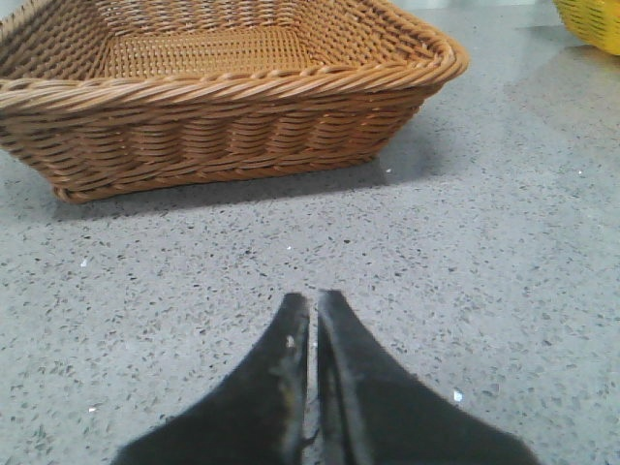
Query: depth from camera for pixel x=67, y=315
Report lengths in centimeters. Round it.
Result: Roughly 18 centimeters
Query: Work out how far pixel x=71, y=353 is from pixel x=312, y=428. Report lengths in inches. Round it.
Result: Roughly 3 inches
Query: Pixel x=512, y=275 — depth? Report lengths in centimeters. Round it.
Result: Roughly 20 centimeters
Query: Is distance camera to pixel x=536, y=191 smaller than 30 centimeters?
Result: Yes
